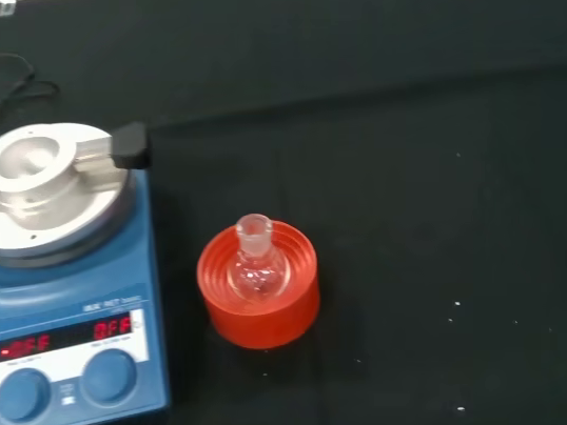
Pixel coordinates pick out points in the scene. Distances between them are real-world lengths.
Distance of the spot at pixel (204, 127) relative to the spot at pixel (529, 112)? Tell me briefly.

~34.1 cm

What distance separates the spot at pixel (147, 117) from the camera? Tell me briefly.

Around 72.1 cm.

What is the Euclidean distance between the spot at pixel (147, 117) and the spot at pixel (450, 108)? Tell me briefly.

~33.2 cm

Ranking the spot at pixel (450, 108) and the spot at pixel (104, 178) by distance from the camera, which comes out farther? Tell me briefly.

It would be the spot at pixel (450, 108).

